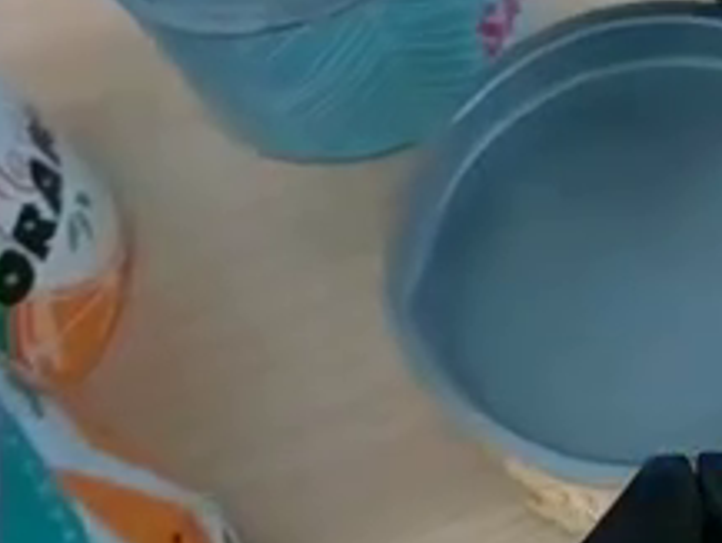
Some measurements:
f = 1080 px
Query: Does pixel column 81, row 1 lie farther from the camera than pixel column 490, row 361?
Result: Yep
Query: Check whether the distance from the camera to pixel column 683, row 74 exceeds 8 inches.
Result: Nope
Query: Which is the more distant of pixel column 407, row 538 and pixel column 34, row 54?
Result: Pixel column 34, row 54
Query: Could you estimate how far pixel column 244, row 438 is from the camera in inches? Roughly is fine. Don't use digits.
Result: Six inches
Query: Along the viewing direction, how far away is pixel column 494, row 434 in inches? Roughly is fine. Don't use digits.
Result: Five inches
